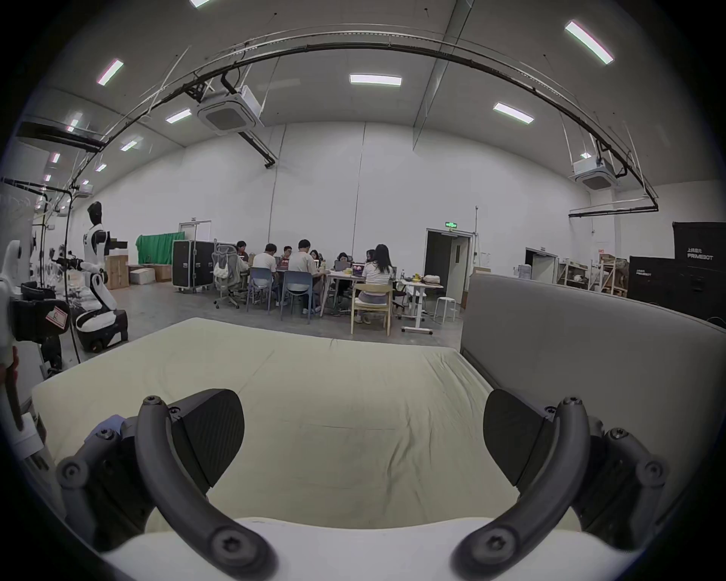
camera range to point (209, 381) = 68 cm
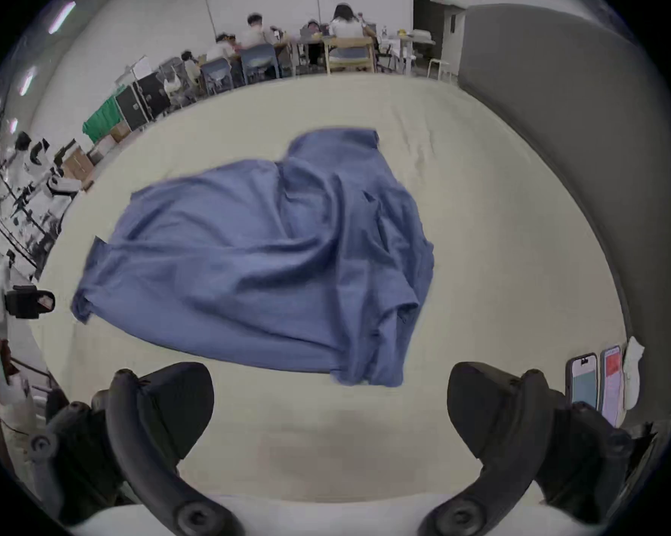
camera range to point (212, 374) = 19 cm
